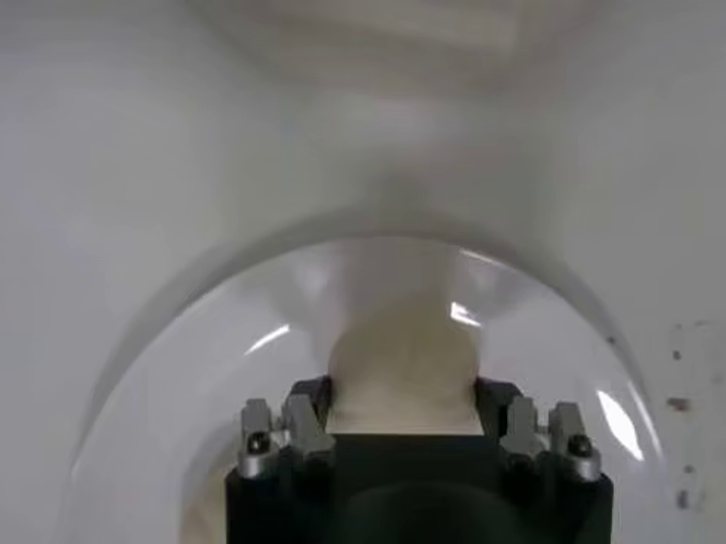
From where this photo was taken, how far away is the surface at 703,308? 30.8 centimeters
Estimate the distance from the camera to the surface at 30,155. 28.2 centimeters
Please estimate how far the surface at 703,308 lies from the surface at 30,155. 42.4 centimeters
camera to the surface at 663,114 distance pls 31.5 centimeters
The surface at 632,110 or the surface at 192,311: which one is nearer the camera? the surface at 192,311
please estimate depth for the surface at 589,110 31.0 centimeters
Estimate the distance from the camera to the surface at 30,117. 28.3 centimeters
I need the actual distance from the surface at 589,110 to the surface at 30,117, not the on-screen one. 34.1 centimeters
